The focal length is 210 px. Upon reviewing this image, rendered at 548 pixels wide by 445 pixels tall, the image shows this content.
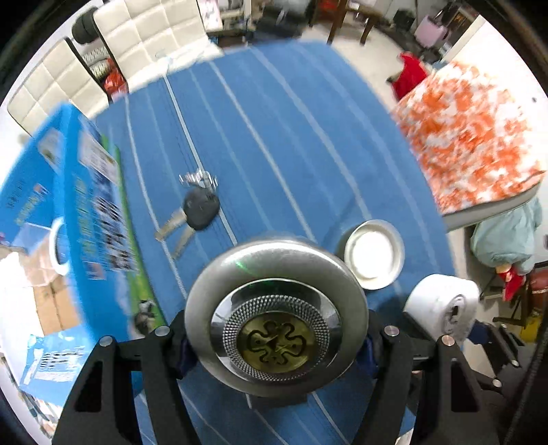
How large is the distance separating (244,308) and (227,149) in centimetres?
16.6

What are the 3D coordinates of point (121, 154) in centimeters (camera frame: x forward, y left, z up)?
(18.2, 17.8, 9.1)

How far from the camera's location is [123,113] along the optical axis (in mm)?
190

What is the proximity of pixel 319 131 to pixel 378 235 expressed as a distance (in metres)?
0.123

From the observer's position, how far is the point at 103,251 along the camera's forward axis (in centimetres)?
11.2

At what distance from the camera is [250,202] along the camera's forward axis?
0.609 feet

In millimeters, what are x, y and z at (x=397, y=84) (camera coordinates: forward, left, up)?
(1012, -857, 1044)

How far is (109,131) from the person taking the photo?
7.29 inches

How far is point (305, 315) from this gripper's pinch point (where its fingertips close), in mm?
60

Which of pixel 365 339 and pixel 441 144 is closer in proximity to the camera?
pixel 365 339

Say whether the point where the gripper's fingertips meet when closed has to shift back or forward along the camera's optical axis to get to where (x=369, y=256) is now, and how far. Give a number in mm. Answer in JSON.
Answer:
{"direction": "forward", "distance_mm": 35}

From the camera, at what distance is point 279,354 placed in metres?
0.072

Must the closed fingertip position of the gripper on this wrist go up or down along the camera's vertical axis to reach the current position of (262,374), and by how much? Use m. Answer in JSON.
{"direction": "down", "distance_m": 0.023}

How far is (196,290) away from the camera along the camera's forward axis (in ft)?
0.241

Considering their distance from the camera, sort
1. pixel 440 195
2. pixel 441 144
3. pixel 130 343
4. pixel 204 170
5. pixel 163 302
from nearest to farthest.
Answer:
1. pixel 130 343
2. pixel 163 302
3. pixel 204 170
4. pixel 441 144
5. pixel 440 195

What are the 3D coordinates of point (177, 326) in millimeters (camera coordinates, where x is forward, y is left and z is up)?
(80, 44, -42)

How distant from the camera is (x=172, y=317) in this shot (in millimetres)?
164

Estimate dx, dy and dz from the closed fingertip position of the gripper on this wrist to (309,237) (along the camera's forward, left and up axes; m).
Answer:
(0.054, -0.030, 0.031)

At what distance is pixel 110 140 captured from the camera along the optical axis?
184mm

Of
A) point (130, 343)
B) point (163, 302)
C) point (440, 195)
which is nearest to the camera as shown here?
point (130, 343)

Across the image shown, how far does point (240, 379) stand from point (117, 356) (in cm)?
5.3

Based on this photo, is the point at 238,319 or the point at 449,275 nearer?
the point at 238,319

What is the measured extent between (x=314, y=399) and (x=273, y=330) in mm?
164

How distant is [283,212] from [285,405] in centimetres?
19.2

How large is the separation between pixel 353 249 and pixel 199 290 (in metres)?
0.131

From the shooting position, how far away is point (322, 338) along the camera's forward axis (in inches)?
2.82

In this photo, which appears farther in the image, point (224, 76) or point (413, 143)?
point (413, 143)
